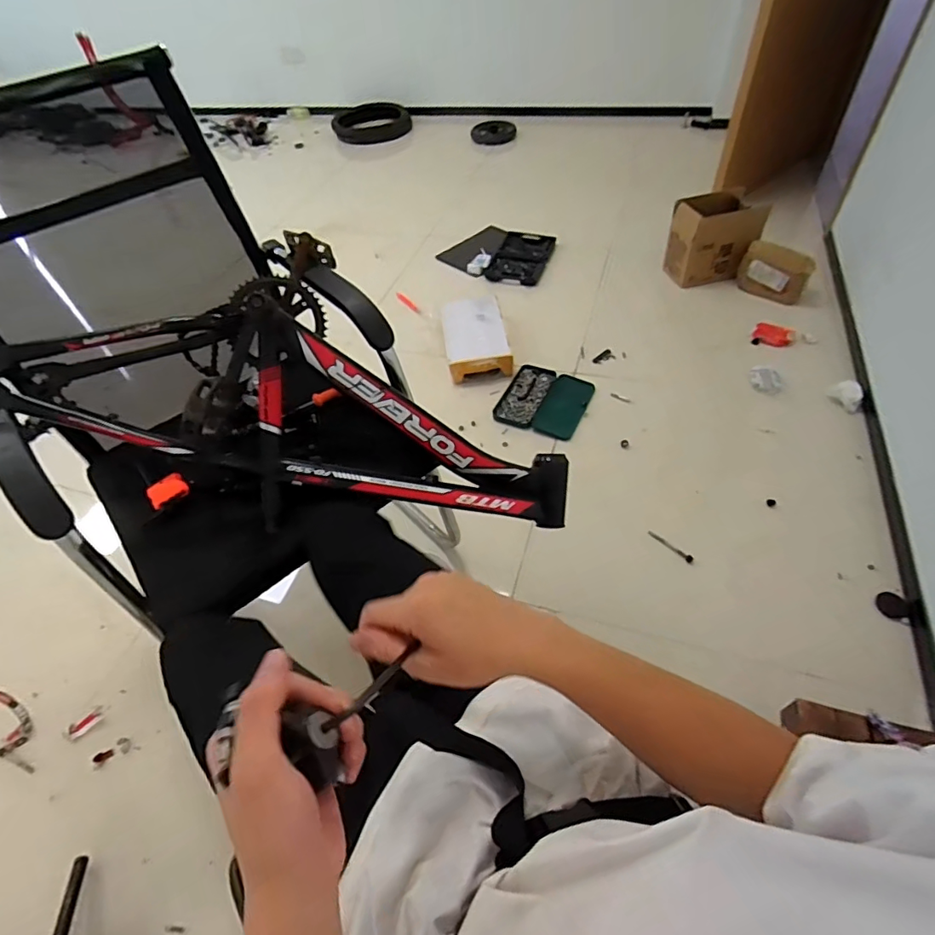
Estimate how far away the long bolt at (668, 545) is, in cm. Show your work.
Endpoints: (648, 531), (693, 563)
Actual span ~ 13.1 cm
Span in the image = sqrt((693 - 648)**2 + (563 - 531)**2) = 55 px
Focal length ~ 520 px
Depth = focal length * actual span / span in the image = 520 * 13.1 / 55 = 123.9 cm
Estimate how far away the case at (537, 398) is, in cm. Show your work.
Endpoints: (505, 390), (585, 413)
Actual span ~ 25.0 cm
Span in the image = sqrt((585 - 505)**2 + (413 - 390)**2) = 83 px
Depth = focal length * actual span / span in the image = 520 * 25.0 / 83 = 156.6 cm
